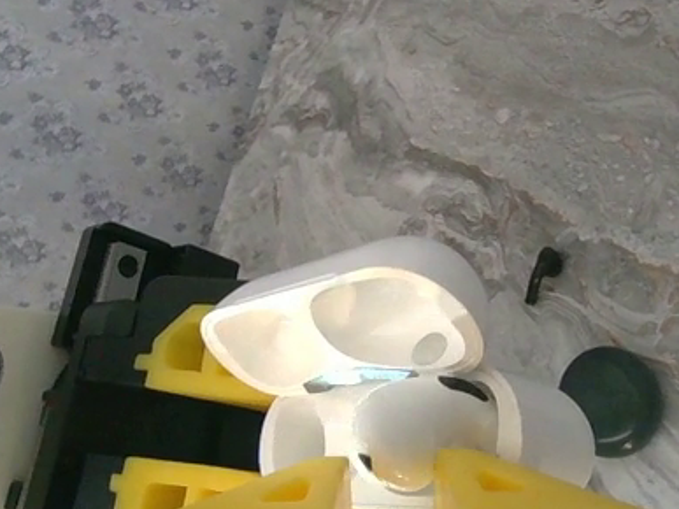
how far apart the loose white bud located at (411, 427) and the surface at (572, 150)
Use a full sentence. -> distance from the loose white bud located at (411, 427) to the surface at (572, 150) is roughly 30.4 centimeters
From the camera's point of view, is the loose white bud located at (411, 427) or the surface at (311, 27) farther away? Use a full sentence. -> Between the surface at (311, 27) and the loose white bud located at (411, 427), the object deeper in the scene is the surface at (311, 27).
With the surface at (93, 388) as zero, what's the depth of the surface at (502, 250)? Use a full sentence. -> The difference in camera distance, the surface at (502, 250) minus the surface at (93, 388), is 23.0 centimeters.
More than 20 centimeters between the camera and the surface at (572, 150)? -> yes
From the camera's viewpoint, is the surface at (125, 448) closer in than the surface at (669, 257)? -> yes
